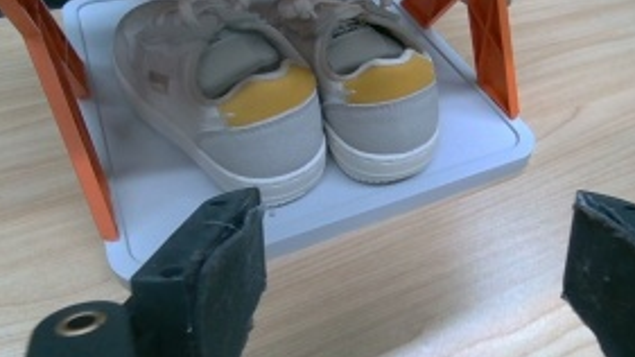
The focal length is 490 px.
gripper opening for the sneaker at [218, 80] - 8.2 cm
longest extent of the sneaker at [218, 80] - 12.8 cm
the white base tray at [159, 186] camera distance - 25.2 cm
the sneaker at [218, 80] depth - 22.1 cm
